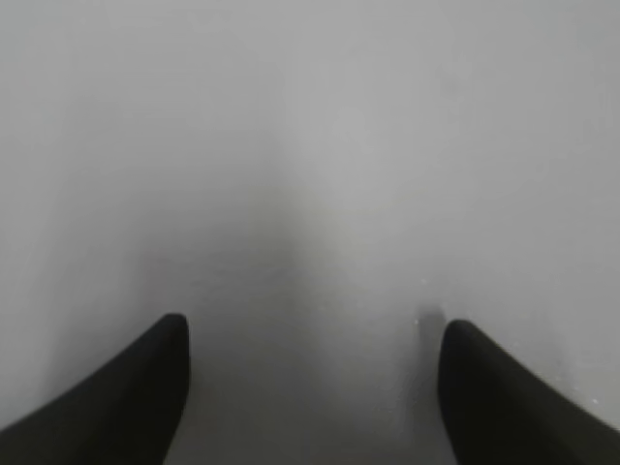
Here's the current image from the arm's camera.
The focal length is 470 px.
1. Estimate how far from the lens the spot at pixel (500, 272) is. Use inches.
I'd say 5.4 in.
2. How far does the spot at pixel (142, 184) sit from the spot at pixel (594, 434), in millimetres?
About 126 mm apart.
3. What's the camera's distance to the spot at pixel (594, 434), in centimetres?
7.4 cm from the camera.
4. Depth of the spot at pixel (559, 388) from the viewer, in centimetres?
I'd say 12.4 cm.
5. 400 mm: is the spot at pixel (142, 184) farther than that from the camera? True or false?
False.
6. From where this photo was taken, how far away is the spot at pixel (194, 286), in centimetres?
About 13.2 cm.
